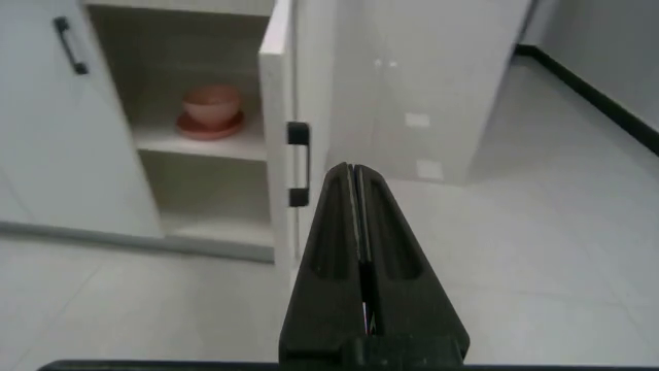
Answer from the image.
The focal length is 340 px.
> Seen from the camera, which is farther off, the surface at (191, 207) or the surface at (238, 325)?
the surface at (191, 207)
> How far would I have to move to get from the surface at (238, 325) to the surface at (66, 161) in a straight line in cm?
58.2 centimeters
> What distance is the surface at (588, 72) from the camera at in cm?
205.7 centimeters
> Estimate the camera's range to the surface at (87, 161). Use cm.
79.8 centimeters
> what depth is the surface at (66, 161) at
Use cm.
80.3 centimeters
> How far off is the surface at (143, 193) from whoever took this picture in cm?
84.9 centimeters
